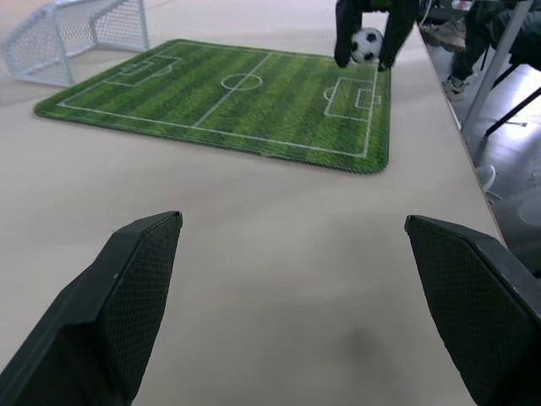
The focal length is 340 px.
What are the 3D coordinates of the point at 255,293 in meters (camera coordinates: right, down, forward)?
(-0.005, 0.031, 0.115)

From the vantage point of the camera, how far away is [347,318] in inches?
4.28

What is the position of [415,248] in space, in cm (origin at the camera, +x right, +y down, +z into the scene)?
(4.3, 1.3, 9.8)

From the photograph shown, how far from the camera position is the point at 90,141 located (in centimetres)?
19.6

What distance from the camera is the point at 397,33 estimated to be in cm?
20.6

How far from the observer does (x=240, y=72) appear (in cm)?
28.7

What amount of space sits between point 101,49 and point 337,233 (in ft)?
1.078

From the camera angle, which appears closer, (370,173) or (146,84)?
(370,173)

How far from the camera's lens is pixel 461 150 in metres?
0.194

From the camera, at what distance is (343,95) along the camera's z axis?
253 millimetres

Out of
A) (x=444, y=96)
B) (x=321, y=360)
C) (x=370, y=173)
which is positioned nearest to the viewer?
(x=321, y=360)

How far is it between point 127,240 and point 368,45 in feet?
0.701

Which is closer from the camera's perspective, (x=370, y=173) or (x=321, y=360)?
(x=321, y=360)

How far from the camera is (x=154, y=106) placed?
228 millimetres

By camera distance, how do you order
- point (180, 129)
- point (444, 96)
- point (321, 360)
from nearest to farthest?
point (321, 360), point (180, 129), point (444, 96)

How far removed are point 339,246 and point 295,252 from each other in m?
0.018

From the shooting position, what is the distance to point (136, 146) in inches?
7.57

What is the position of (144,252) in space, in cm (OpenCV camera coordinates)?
(-2.8, 1.1, 7.3)

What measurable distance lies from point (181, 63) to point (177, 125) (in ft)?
0.410

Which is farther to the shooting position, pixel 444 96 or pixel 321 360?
pixel 444 96

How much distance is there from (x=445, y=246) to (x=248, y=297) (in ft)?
0.207

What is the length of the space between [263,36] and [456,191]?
0.308 meters

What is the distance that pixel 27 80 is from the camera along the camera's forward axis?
267mm
